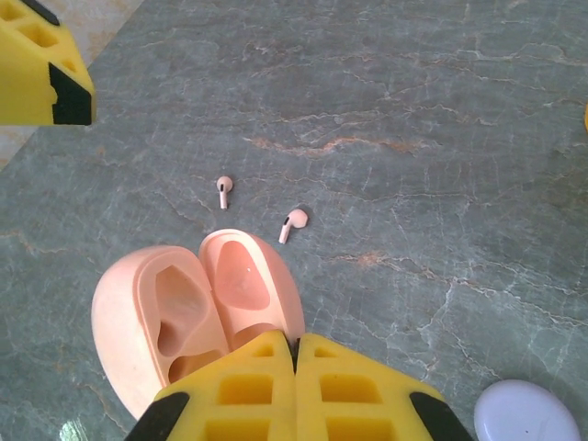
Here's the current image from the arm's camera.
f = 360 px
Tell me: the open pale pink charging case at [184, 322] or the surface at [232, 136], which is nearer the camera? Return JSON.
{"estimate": "open pale pink charging case at [184, 322]"}

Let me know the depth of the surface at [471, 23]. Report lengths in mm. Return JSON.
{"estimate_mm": 317}

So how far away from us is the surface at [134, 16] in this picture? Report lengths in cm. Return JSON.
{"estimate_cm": 55.5}

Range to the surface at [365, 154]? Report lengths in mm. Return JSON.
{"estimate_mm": 311}

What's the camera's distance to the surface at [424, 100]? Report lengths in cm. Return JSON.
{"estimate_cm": 30.7}

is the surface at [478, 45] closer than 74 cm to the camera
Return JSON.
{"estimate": true}

